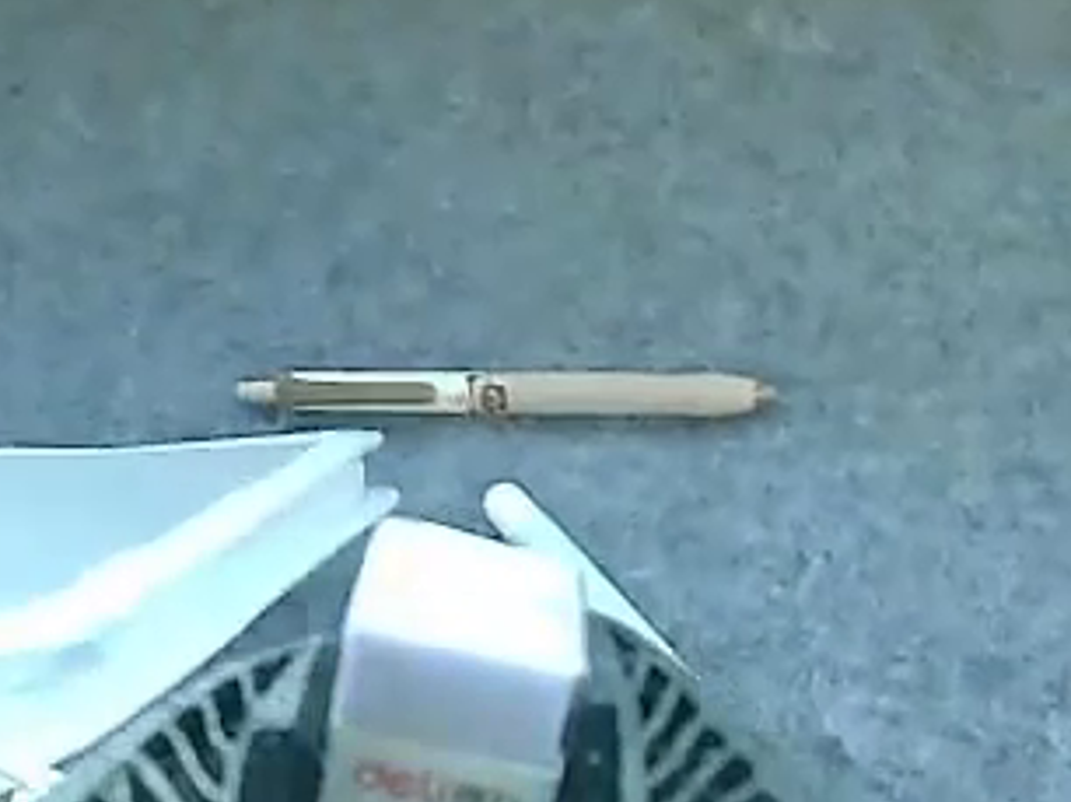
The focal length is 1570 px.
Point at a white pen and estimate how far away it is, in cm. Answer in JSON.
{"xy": [309, 386], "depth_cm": 41.9}
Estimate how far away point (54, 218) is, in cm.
47.4
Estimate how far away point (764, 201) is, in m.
0.417
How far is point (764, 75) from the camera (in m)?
0.434
